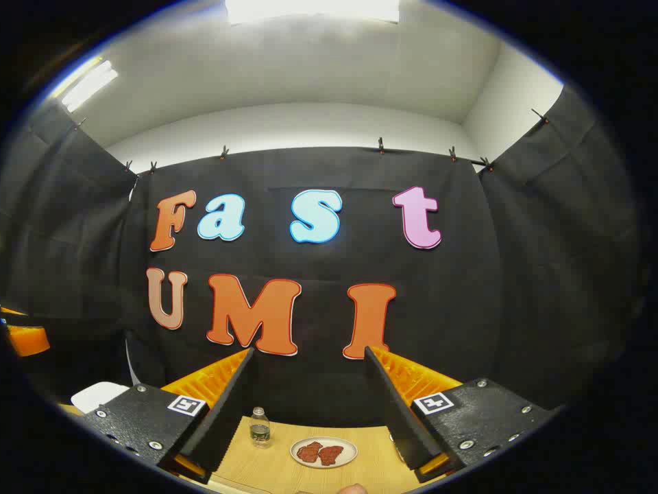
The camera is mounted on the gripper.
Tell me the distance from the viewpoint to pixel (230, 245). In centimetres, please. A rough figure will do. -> Its depth is about 77 cm.
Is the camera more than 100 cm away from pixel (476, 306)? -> nope
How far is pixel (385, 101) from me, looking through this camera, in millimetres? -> 1874 mm.
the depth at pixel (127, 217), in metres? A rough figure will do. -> I'd say 0.79 m.
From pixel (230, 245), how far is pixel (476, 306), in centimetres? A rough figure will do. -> 95 cm or so.
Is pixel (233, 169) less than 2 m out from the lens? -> yep
